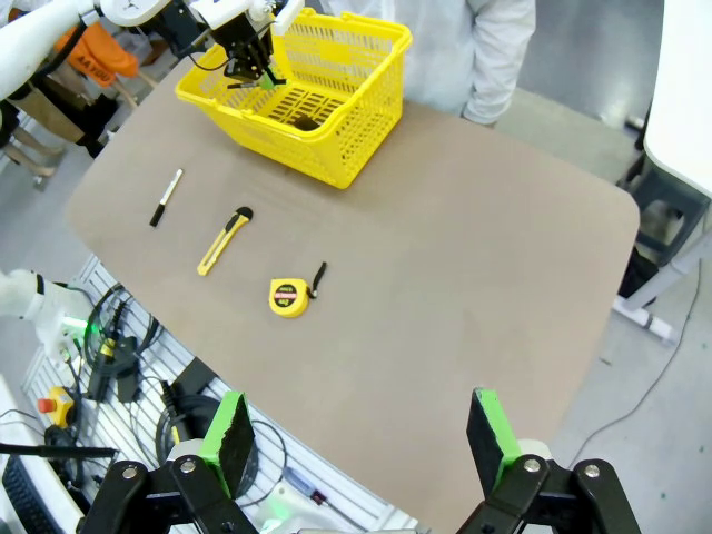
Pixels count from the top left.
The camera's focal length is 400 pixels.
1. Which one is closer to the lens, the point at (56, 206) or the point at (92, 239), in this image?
the point at (92, 239)
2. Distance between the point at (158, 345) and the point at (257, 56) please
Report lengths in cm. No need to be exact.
64 centimetres
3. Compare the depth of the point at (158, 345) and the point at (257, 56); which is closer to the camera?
the point at (257, 56)
